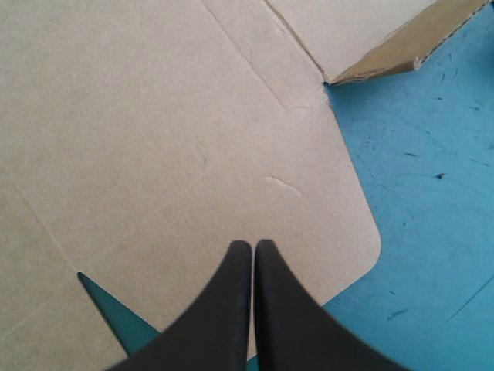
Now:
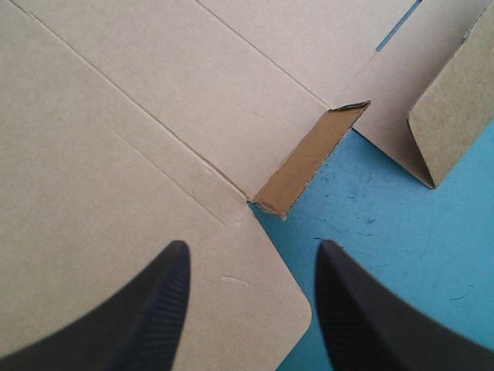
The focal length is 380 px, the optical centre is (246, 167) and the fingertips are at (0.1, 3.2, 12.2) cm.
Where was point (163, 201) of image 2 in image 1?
[208, 59]
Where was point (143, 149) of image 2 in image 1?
out of view
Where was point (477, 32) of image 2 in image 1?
out of view
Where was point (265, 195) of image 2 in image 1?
[359, 68]
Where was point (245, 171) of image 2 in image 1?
[330, 39]
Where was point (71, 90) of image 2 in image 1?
out of view
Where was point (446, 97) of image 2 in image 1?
out of view
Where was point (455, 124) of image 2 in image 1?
out of view
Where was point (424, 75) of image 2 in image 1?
out of view
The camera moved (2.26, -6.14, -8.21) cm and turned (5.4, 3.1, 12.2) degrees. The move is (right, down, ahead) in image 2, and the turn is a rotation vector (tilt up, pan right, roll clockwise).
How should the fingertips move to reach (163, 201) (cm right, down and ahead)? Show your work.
Same point in image 1: (208, 59)
Lens distortion: small
Corrected for the turn = (208, 59) rotated by (-5.4, -3.1, -12.2) degrees = (170, 108)
Shift in y = 108 − 201 = -93 px
Pixels from centre = 108 − 167 = -59 px
Depth = (focal length × move down − pixels from centre × move ahead) / shift = (380 × (-6.14) − (-59) × (-8.21)) / (-93) = (-2333.2 − 484.39) / (-93) = -2817.59 / (-93) = 30.3 cm
Right of the camera = (x − centre x) × depth / focal length = (163 − 246) × 30.3 / 380 = -6.6 cm
Down from the camera = (y − centre y) × depth / focal length = (201 − 167) × 30.3 / 380 = 2.7 cm
Offset = (right, down, depth) − fingertips = (-6.6, 2.7, 30.3) − (0.1, 3.2, 12.2) = (-6.7, -0.5, 18.1) cm
Between the fingers? no
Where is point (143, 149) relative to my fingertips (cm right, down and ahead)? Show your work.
Same point in image 1: out of view, so can't triangulate
Estimated depth ≈ 31.0 cm
Right of the camera = (x − centre x) × depth / focal length = (143 − 246) × 31.0 / 380 = -8.4 cm
Down from the camera = (y − centre y) × depth / focal length = (149 − 167) × 31.0 / 380 = -1.5 cm
Offset = (right, down, depth) − fingertips = (-8.4, -1.5, 31.0) − (0.1, 3.2, 12.2) = (-8.5, -4.7, 18.8) cm
Between the fingers? no
